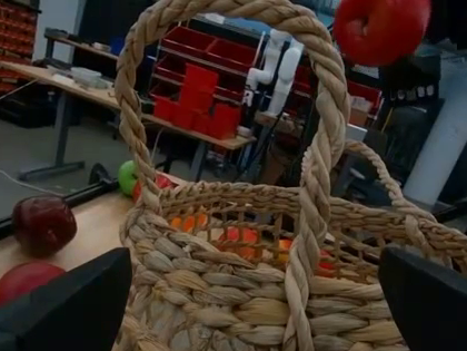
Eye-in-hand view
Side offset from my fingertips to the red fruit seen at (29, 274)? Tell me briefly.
It's 7.6 in to the left.
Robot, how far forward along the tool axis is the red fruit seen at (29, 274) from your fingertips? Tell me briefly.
Something like 7.4 in.
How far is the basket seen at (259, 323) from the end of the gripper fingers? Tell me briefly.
roughly 1.4 in
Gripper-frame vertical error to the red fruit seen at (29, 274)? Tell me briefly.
Moving 4.6 in down aligns it.
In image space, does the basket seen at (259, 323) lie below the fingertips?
Yes.
